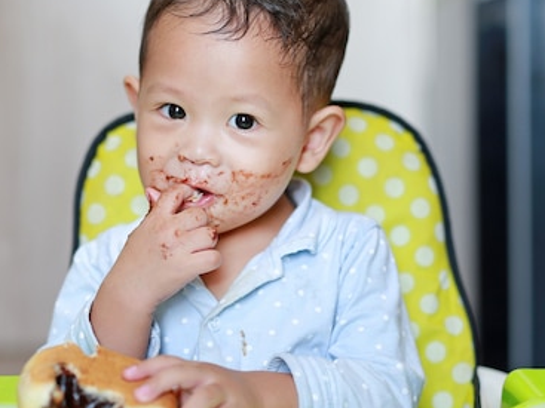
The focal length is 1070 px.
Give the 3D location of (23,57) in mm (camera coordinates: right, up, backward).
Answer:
(-704, 415, -2987)

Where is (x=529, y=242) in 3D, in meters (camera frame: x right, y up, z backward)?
(0.54, -0.08, -2.26)

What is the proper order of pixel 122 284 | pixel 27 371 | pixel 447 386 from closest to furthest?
pixel 27 371 → pixel 122 284 → pixel 447 386

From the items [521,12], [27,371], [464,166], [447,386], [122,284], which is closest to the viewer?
[27,371]

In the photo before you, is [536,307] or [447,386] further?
[536,307]

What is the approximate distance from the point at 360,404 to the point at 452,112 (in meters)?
1.93

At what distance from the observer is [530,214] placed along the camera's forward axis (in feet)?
7.38

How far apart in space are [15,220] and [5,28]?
54cm

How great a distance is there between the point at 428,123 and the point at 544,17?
745 mm

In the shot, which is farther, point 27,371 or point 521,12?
point 521,12

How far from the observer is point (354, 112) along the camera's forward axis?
1.21 m

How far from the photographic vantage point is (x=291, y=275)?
1003 millimetres

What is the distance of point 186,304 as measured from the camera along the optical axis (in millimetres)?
1004

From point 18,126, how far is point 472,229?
129 centimetres

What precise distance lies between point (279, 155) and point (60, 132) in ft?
7.06

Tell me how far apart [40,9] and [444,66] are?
1129 mm

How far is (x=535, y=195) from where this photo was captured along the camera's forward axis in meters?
2.24

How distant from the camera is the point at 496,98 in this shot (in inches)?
97.4

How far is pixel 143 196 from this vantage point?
1152 millimetres

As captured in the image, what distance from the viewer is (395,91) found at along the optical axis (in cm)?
299

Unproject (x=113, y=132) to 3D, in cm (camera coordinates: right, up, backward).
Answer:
(-18, 8, -119)

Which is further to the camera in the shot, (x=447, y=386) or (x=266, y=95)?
(x=447, y=386)

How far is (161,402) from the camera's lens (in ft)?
2.29
